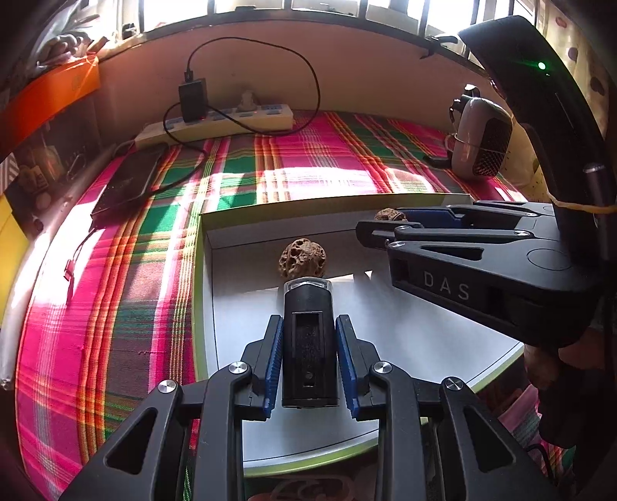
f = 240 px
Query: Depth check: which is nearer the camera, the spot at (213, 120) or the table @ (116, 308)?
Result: Should be the table @ (116, 308).
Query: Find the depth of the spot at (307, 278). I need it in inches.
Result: The spot at (307, 278) sits about 4.9 in away.
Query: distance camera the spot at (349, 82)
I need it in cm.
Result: I'd say 36.8 cm.
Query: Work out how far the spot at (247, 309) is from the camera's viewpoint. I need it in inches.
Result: 5.5 in, roughly.
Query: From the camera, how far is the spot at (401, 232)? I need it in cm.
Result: Somewhere near 10.8 cm.
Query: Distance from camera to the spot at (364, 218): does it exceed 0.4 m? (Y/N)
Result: N
